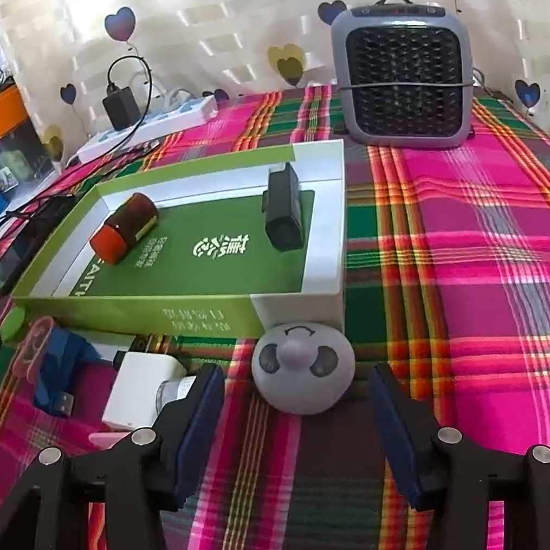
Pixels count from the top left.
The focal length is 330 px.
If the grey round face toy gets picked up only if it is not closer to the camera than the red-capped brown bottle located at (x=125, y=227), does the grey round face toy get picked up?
no
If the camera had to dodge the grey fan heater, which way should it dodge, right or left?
left
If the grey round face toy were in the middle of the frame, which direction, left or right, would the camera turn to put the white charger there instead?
left
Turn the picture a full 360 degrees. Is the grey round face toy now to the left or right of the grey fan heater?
left
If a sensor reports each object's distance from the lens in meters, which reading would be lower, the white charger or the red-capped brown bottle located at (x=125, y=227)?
the white charger
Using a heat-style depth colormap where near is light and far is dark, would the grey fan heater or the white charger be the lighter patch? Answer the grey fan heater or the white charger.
the white charger
